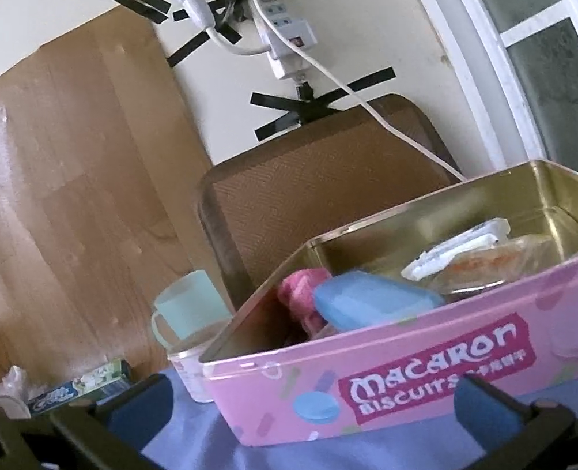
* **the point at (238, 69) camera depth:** 61 cm
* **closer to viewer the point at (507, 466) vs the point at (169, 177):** The point at (507, 466)
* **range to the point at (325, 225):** 59 cm
